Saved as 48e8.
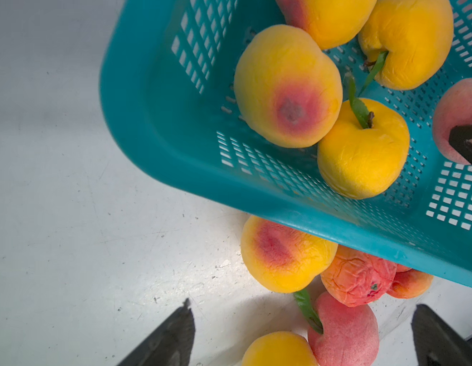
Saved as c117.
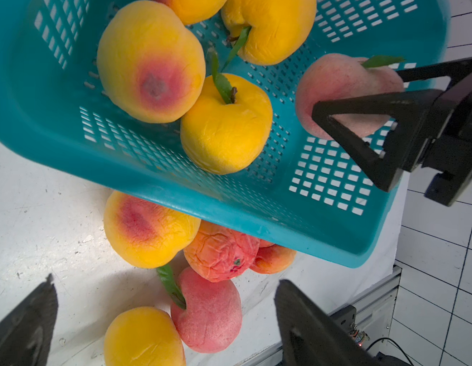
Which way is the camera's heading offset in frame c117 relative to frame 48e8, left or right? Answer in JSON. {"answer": "right"}
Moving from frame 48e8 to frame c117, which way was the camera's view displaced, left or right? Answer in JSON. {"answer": "right"}
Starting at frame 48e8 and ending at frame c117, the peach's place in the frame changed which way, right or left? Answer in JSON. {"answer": "left"}
